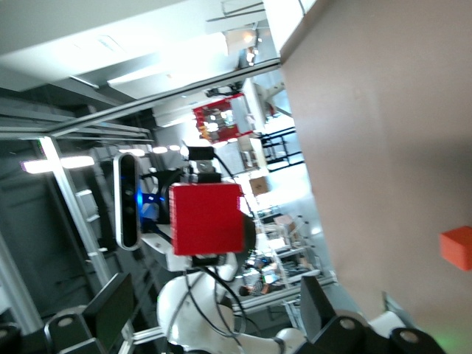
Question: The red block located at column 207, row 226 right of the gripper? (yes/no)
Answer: No.

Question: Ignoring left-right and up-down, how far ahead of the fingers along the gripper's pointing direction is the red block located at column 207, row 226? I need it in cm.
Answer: 5.4 cm.

